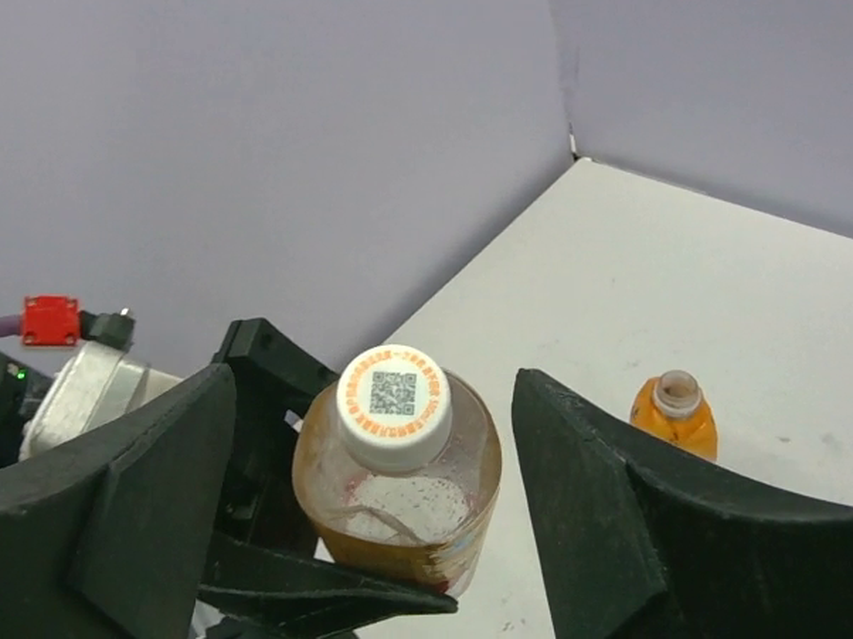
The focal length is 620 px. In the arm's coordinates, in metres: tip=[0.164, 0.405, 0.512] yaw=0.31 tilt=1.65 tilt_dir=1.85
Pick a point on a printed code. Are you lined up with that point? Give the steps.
Printed code: pixel (394, 384)
Going straight down, the gripper lands at: (384, 395)
Error right in the image ≈ 0.002 m
Error up in the image ≈ 0.004 m
Image right, in the arm's axes = (cos(yaw), sin(yaw)) = (cos(0.31), sin(0.31)) = (0.952, 0.305)
Image up, in the arm's axes = (-sin(yaw), cos(yaw)) = (-0.305, 0.952)
Move = error right × image right + error up × image up = 0.002 × (0.952, 0.305) + 0.004 × (-0.305, 0.952) = (0.001, 0.004) m
Goal = tip + move = (0.164, 0.405) + (0.001, 0.004) = (0.165, 0.409) m
Distance to move = √(0.001² + 0.004²) = 0.004 m
Lined up (within 0.02 m)? 0.004 < 0.02, so yes
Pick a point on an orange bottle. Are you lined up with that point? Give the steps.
Orange bottle: pixel (669, 413)
Going straight down, the gripper lands at: (384, 395)
Error right in the image ≈ 0.111 m
Error up in the image ≈ 0.160 m (as if seen from straight overhead; perspective puts the point's pixel below the landing spot)
Image right, in the arm's axes = (cos(yaw), sin(yaw)) = (cos(0.31), sin(0.31)) = (0.952, 0.305)
Image up, in the arm's axes = (-sin(yaw), cos(yaw)) = (-0.305, 0.952)
Move = error right × image right + error up × image up = 0.111 × (0.952, 0.305) + 0.160 × (-0.305, 0.952) = (0.057, 0.186) m
Goal = tip + move = (0.164, 0.405) + (0.057, 0.186) = (0.221, 0.591) m
Distance to move = √(0.057² + 0.186²) = 0.195 m
Lined up (within 0.02 m)? 0.195 ≥ 0.02, so no
